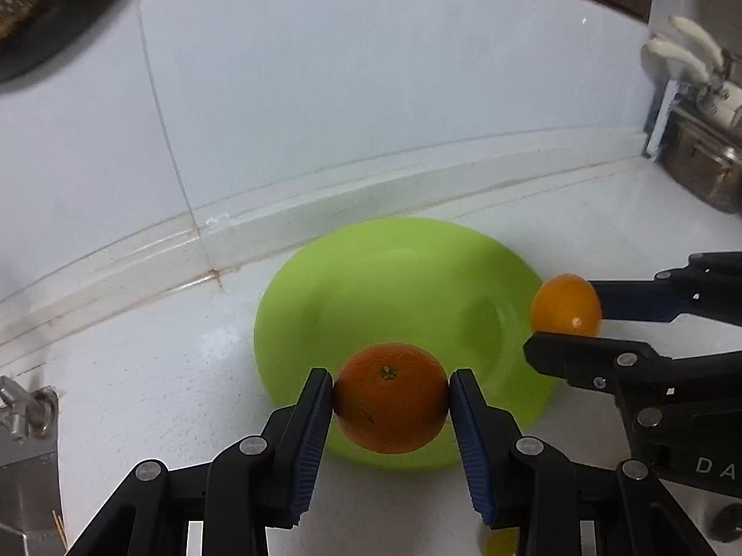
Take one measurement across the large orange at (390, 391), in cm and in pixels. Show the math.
Actual size ≈ 3.6 cm
Opposite edges: (390, 343), (390, 453)
Size in the image = 453 − 343 = 110 px
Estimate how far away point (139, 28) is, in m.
0.15
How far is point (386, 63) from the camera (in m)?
0.27
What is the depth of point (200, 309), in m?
0.28
